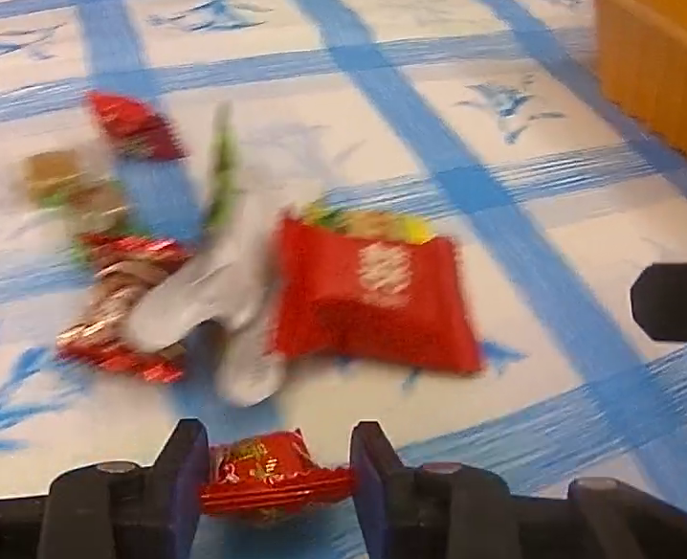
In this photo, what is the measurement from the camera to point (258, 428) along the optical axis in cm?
19.2

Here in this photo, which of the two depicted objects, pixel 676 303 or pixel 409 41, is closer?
pixel 676 303

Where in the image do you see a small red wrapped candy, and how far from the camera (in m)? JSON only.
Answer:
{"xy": [268, 477], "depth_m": 0.147}

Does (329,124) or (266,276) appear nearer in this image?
(266,276)

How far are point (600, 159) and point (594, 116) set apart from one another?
0.125 ft

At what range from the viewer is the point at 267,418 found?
0.637 ft

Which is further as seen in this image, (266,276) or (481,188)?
(481,188)

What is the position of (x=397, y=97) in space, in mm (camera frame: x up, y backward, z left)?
(84, -323, -26)

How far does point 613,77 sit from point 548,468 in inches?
8.91

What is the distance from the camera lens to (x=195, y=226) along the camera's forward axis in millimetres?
246

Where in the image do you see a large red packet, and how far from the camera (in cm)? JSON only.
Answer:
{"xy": [373, 295], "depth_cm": 19.7}

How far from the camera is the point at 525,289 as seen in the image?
243 millimetres

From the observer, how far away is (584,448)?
0.20 meters

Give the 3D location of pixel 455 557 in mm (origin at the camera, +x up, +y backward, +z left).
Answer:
(-32, -79, -14)

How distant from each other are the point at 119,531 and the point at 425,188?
0.21 metres

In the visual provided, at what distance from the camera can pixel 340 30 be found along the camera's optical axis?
363mm

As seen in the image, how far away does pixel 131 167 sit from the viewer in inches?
10.46

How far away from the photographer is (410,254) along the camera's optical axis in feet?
0.69

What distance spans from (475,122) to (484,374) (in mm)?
144
